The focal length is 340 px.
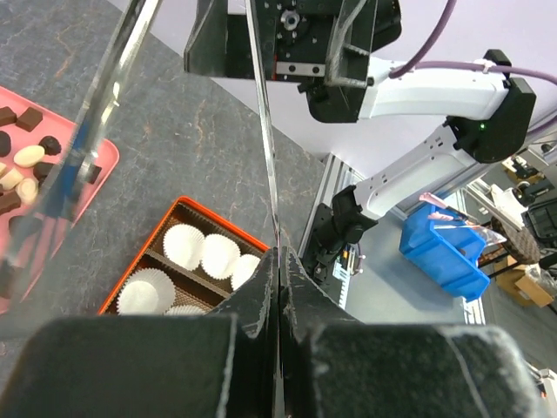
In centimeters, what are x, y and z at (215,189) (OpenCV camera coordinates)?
(-13.0, -4.0, 65.0)

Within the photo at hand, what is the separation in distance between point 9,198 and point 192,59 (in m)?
0.363

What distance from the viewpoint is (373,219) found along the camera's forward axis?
621 millimetres

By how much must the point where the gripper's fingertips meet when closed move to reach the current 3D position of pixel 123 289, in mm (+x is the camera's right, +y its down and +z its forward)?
(-201, 82, 279)

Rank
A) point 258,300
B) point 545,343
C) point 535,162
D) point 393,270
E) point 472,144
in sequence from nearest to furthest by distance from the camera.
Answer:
point 258,300 → point 472,144 → point 393,270 → point 535,162 → point 545,343

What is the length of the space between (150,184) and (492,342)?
1.965 ft

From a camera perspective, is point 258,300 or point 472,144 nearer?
point 258,300

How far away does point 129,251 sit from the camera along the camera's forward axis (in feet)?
1.627

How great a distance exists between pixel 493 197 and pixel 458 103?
1.158m

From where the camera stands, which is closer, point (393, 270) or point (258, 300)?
point (258, 300)

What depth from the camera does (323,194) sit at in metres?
0.828

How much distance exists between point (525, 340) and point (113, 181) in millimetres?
3071

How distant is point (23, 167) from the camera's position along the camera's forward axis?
46.9 cm

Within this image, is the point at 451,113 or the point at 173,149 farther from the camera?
the point at 173,149

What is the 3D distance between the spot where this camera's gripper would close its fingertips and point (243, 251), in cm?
43.1

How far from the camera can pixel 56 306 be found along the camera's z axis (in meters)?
0.411

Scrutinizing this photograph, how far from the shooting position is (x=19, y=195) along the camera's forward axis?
442 mm

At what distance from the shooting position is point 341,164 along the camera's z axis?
3.115 feet

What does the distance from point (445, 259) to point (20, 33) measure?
98.6cm

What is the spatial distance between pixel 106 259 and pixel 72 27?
502 mm

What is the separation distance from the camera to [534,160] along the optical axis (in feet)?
3.271

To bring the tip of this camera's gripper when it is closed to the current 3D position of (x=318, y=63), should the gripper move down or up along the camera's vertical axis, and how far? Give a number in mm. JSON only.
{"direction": "up", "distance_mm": 139}

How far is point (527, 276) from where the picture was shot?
8.737 feet

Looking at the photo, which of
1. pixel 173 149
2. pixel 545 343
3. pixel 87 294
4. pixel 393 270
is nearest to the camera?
pixel 87 294

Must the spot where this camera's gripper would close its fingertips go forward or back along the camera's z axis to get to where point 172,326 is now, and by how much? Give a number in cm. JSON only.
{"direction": "back", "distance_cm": 11.6}

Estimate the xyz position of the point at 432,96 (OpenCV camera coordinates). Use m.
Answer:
(0.183, -0.140, 0.417)

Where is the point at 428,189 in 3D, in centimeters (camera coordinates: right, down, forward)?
(41.0, -5.9, 96.1)
